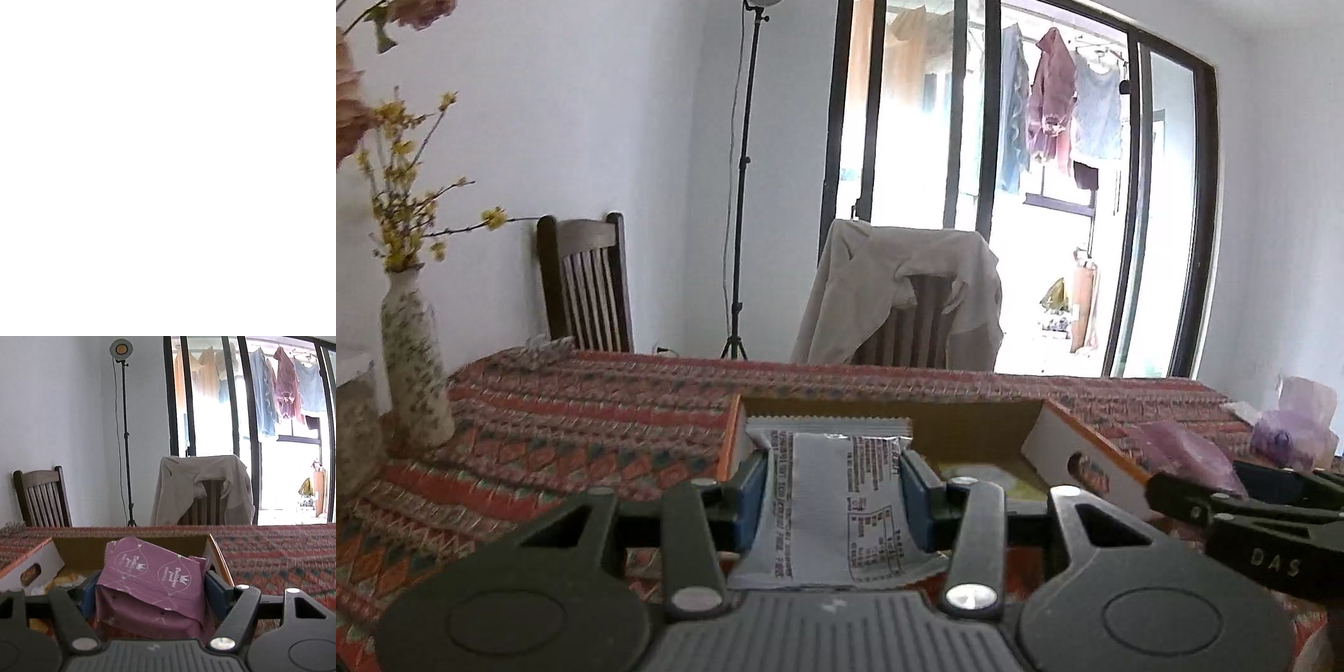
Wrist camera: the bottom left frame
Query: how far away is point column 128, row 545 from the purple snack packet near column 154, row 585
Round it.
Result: Approximately 3 centimeters.
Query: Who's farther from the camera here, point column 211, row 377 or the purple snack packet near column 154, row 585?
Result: Point column 211, row 377.
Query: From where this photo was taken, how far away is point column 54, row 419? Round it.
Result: Approximately 120 centimeters.
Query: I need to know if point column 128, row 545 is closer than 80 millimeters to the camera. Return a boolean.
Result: False
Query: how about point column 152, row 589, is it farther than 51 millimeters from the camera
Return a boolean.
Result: True
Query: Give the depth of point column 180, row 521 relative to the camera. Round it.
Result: Approximately 129 centimeters.
